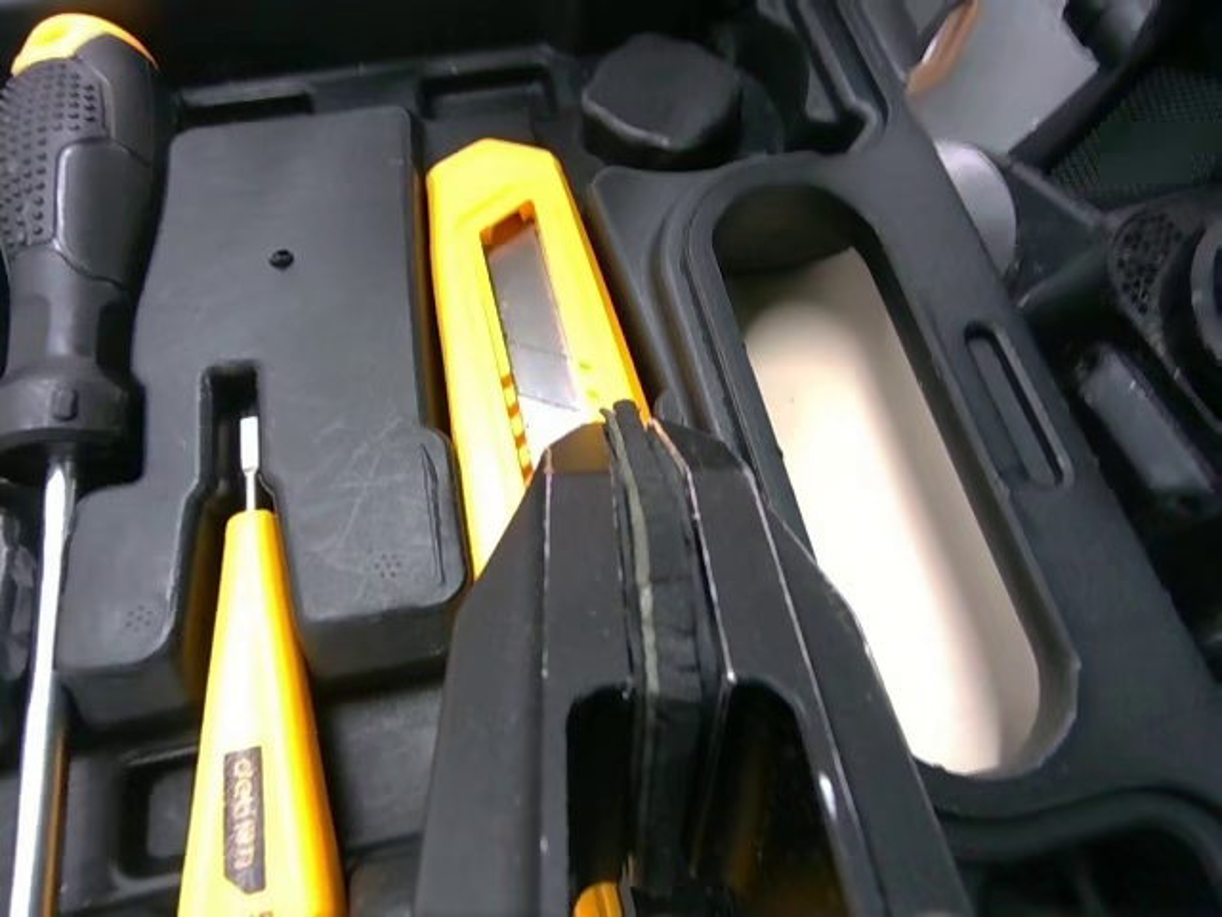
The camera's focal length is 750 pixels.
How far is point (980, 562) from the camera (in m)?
0.099
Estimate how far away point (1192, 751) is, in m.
0.084
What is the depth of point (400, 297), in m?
0.109
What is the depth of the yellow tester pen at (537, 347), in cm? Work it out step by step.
Real size ~ 2.5 cm
Opposite edges: (446, 362), (621, 334)
Size in the image = sqrt((621 - 446)**2 + (362 - 334)**2) = 177 px
Depth = focal length * real size / size in the image = 750 * 2.5 / 177 = 10.6 cm
